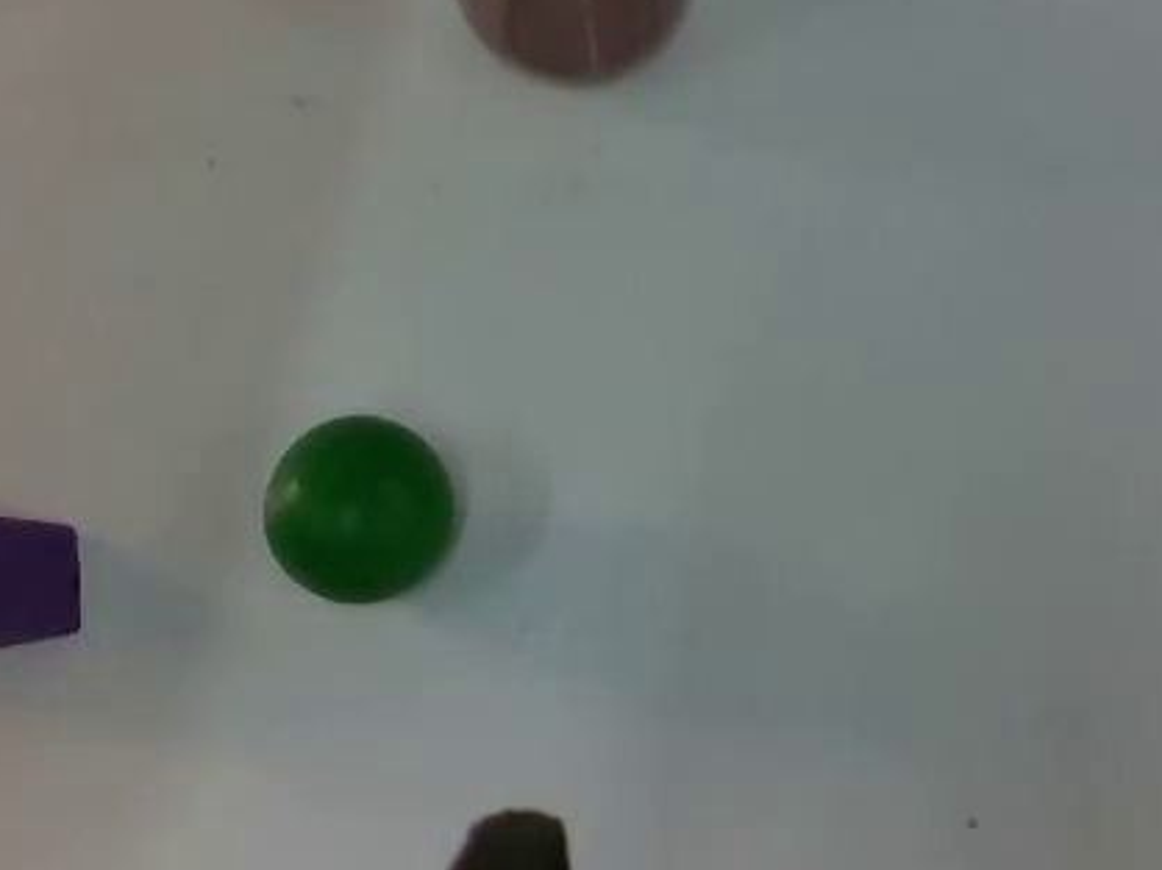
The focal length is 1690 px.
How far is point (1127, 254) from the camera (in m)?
0.435
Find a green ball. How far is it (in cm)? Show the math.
Pixel: (357, 504)
Endpoints: (265, 510), (454, 510)
Size in pixels = 454 - 265 = 189 px
True size ≈ 4.3 cm
Depth = focal length * true size / size in pixels = 1690 * 4.3 / 189 = 38.4 cm
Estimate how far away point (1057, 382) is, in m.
0.422
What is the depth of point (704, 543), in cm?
41.3
